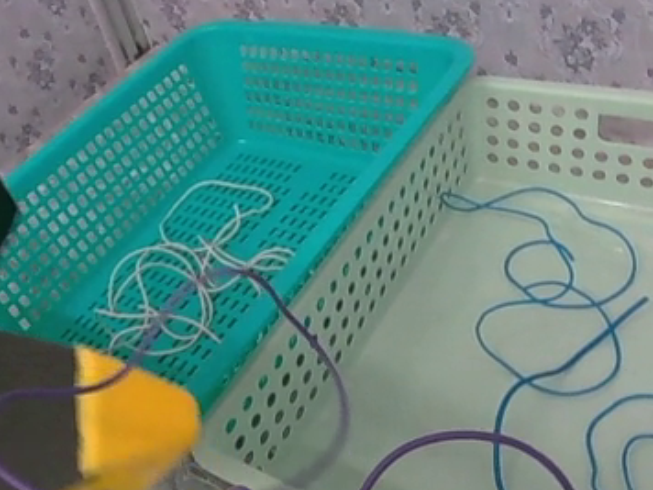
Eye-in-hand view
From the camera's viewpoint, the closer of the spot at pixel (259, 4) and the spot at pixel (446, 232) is the spot at pixel (446, 232).
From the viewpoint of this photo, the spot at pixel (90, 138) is 54.0 centimeters away.
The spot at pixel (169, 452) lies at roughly 19.5 centimeters from the camera.
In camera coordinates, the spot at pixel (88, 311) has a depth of 53.0 centimeters.
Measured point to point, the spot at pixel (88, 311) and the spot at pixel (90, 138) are 13.3 centimeters apart.
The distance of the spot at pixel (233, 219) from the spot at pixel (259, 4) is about 30.2 centimeters.
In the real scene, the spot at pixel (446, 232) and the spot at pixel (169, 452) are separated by 36.0 centimeters, point to point.
